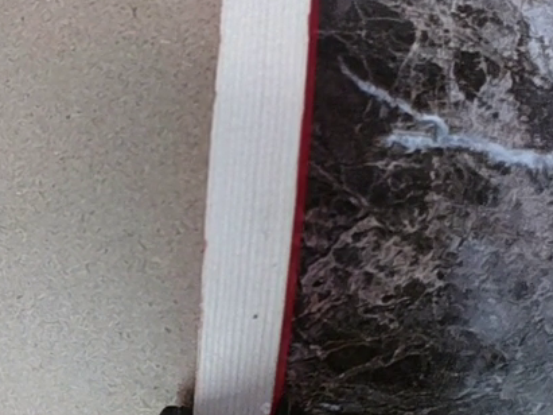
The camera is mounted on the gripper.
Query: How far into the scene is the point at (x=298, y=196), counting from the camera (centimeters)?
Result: 9.2 cm
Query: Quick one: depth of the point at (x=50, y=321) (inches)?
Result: 4.2 in
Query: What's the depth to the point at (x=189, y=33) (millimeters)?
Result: 95 mm
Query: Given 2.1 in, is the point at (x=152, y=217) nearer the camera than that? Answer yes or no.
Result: No
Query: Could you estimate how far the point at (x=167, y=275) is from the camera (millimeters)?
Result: 102 mm
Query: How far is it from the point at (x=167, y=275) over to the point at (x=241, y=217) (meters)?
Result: 0.024 m
